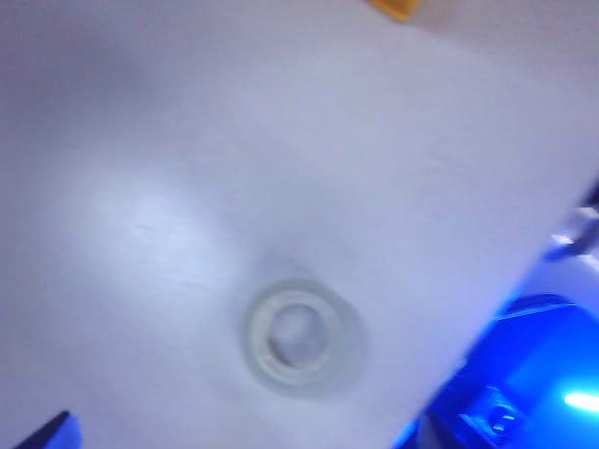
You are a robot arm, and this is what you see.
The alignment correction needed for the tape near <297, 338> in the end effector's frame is 1.1 cm right and 5.3 cm down.
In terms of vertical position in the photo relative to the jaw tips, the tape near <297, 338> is further up.
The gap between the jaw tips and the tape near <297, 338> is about 10.1 cm.
